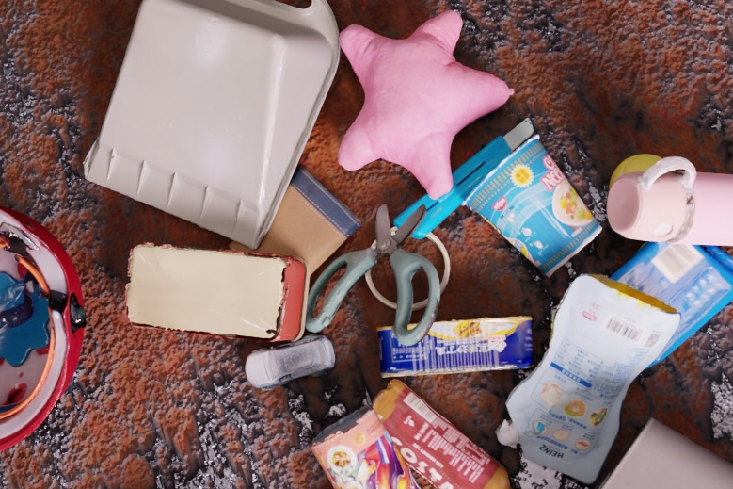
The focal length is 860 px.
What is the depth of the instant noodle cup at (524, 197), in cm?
83.0
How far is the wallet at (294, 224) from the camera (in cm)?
87.9
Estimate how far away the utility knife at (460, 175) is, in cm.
86.9
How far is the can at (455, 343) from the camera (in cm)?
82.1
